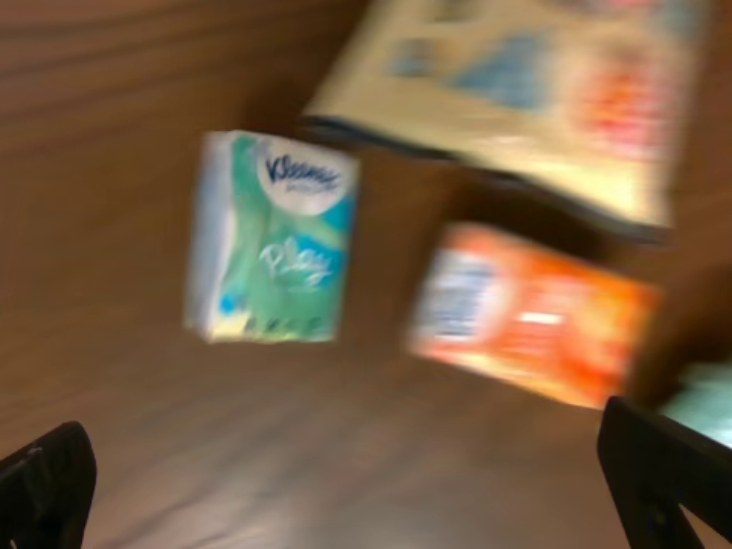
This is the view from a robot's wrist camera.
Prompt: Would a person carrying the snack bag at pixel [531, 319] over to the teal packet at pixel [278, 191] have to move it toward the right or the left side of the photo?
Response: left

Prompt: As seen in the frame, should the teal packet be carried up or down to reach the snack bag at pixel [531, 319]?
Response: down

Prompt: Please say whether the snack bag at pixel [531, 319] is narrow enough for gripper fingers that open to 25 mm.
Response: no

